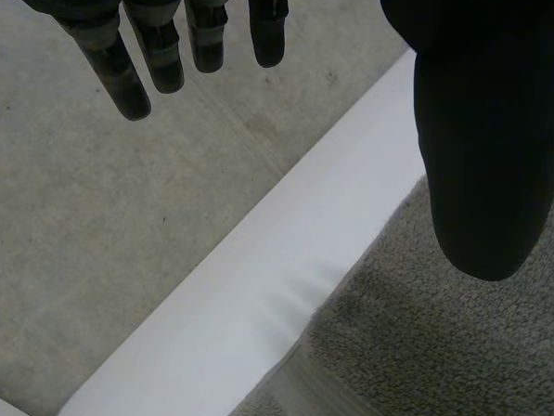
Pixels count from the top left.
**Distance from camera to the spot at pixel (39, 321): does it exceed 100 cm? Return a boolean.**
false

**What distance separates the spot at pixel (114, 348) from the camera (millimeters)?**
I'd estimate 612 mm.

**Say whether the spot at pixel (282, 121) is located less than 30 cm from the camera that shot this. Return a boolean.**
false

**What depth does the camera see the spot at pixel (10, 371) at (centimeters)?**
Maybe 56.3 cm.

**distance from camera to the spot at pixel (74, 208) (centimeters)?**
Close to 57.6 cm.

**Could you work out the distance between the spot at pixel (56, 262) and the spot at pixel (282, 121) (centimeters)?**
I'd say 45.2 cm.

